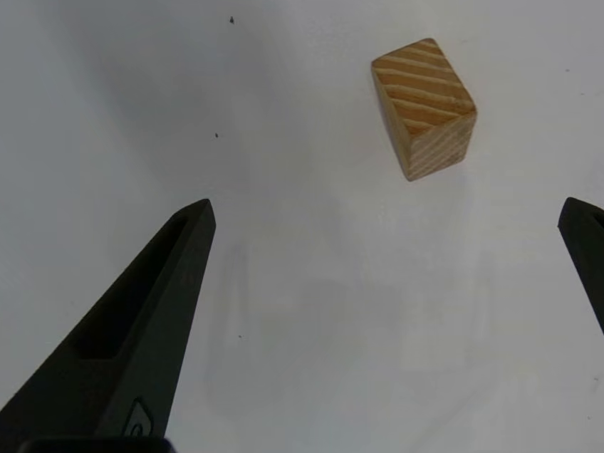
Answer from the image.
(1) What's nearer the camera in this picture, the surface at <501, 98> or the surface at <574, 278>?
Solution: The surface at <501, 98>
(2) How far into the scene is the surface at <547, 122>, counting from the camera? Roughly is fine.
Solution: 178 mm
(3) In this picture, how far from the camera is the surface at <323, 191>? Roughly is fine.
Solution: 177 mm
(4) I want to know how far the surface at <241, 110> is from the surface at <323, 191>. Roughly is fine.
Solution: 42 mm
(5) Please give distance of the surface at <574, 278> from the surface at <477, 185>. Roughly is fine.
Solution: 75 mm
